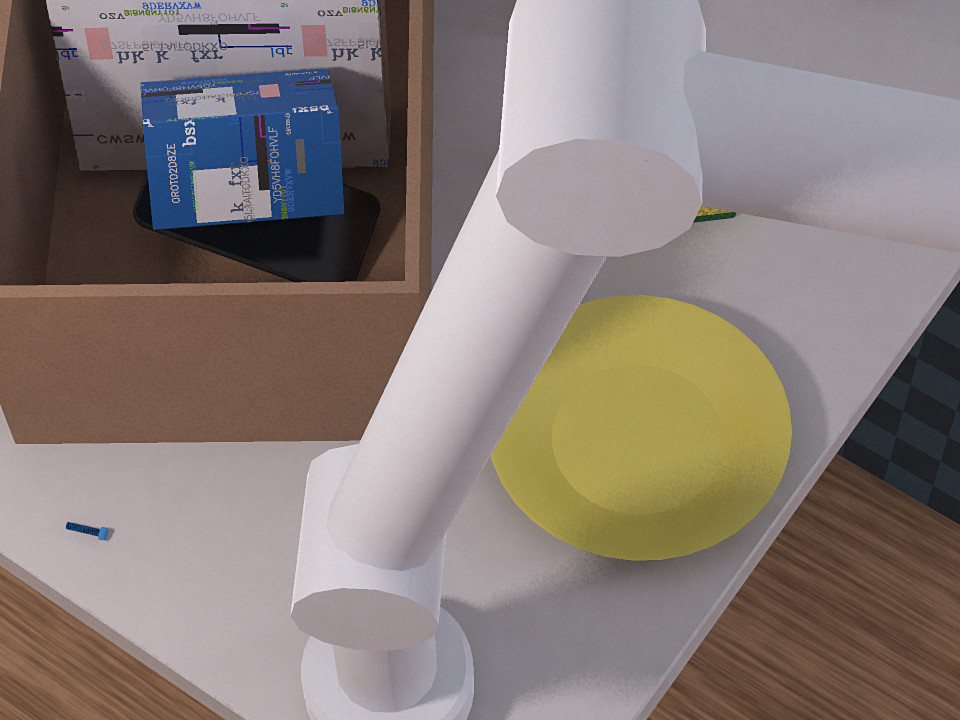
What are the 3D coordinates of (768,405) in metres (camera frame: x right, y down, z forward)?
(0.179, 0.028, 1.455)

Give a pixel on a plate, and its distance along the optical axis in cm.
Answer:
(647, 431), 146.3 cm

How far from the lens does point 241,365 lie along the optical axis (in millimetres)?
1389

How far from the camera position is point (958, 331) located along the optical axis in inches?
86.92

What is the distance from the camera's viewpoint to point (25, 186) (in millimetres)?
1471

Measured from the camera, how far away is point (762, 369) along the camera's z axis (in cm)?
146.5

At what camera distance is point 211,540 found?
143.3 centimetres

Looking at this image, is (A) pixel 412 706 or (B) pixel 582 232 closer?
(B) pixel 582 232

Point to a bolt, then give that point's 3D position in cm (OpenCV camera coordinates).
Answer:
(88,530), at (-23.9, 10.4, 143.2)

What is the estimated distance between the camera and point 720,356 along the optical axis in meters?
1.478

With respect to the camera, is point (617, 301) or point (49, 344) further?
point (617, 301)

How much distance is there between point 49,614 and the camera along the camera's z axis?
2.437 meters

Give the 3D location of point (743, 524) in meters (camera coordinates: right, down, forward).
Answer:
(0.158, 0.099, 1.407)

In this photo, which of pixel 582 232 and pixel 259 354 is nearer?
pixel 582 232

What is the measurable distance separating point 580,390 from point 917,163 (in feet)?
2.038

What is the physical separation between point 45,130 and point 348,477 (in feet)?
1.610

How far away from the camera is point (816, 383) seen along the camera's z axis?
4.867 feet

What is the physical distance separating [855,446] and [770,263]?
0.987m

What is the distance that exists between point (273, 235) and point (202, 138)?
11.2 centimetres
